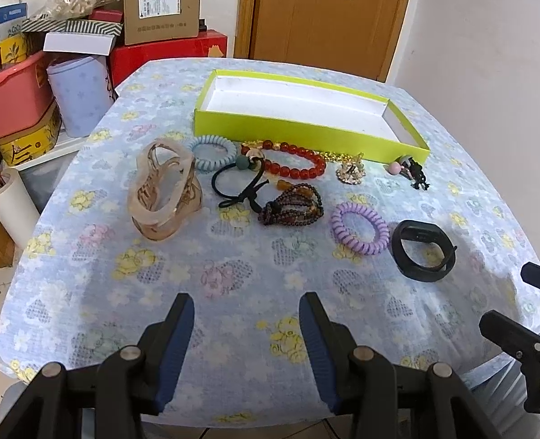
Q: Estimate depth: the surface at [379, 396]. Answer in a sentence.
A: It's 58 millimetres away.
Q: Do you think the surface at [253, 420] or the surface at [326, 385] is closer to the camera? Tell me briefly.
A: The surface at [326, 385], I think.
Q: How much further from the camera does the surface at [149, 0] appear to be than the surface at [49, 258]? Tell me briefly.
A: 425 millimetres more distance.
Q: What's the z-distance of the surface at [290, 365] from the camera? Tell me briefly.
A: Close to 142 millimetres.
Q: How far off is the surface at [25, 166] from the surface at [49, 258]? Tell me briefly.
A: ~741 millimetres
